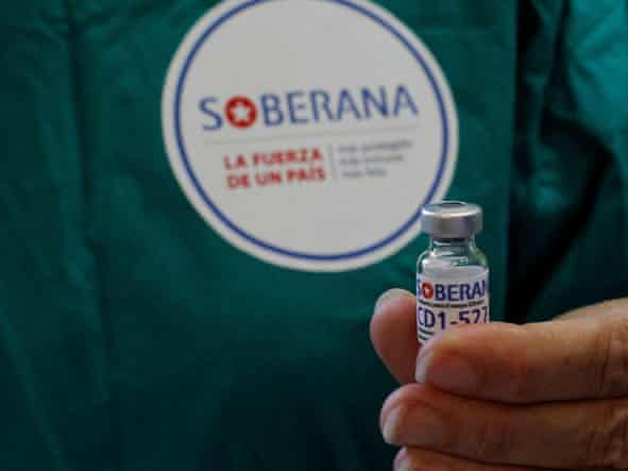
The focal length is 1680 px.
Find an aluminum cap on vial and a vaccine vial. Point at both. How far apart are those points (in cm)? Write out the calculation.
Aluminum cap on vial: pixel (452, 219), depth ≈ 36.5 cm
Vaccine vial: pixel (451, 270), depth ≈ 37.0 cm
Offset in the image plane ≈ 1.1 cm
Depth offset = 37.0 - 36.5 = 0.5 cm
Straight-line distance = sqrt(offset in the image plane^2 + depth offset^2) = sqrt(1.1^2 + 0.5^2) = 1.2 cm
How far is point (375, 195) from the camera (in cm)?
44.6
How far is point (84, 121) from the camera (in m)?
0.423
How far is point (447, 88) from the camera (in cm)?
45.0
